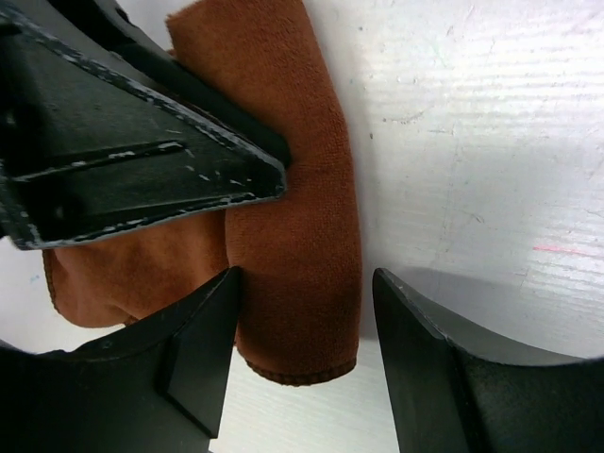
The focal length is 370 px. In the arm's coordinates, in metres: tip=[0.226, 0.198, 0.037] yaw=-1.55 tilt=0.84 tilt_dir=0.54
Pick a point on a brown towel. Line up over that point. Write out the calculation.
Brown towel: at (294, 245)
Going straight down, the gripper lands at: (306, 277)
Gap right in the picture ≈ 0.000 m
Gap up in the picture ≈ 0.015 m
Picture right, in the arm's axes = (cos(yaw), sin(yaw)) = (cos(-1.55), sin(-1.55)) = (0.021, -1.000)
Picture up, in the arm's axes = (-sin(yaw), cos(yaw)) = (1.000, 0.021)
Move = gap right · picture right + gap up · picture up = 0.000 · (0.021, -1.000) + 0.015 · (1.000, 0.021) = (0.015, 0.000) m
Goal = tip + move = (0.226, 0.198) + (0.015, 0.000) = (0.241, 0.198) m
Distance to move = √(0.015² + 0.000²) = 0.015 m
Lined up before moving (within 0.02 m)? 0.015 < 0.02, so yes
